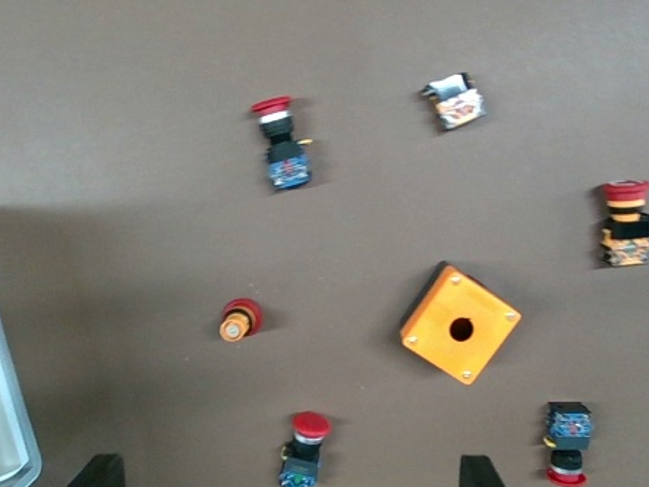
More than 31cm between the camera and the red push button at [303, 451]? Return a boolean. true
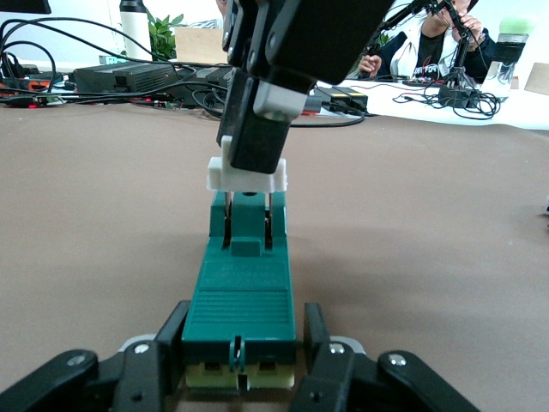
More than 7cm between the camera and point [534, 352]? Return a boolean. true
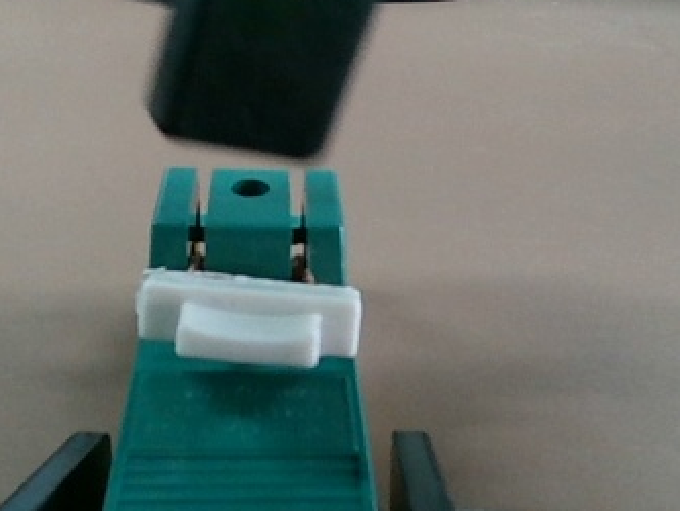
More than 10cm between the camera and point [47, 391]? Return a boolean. true
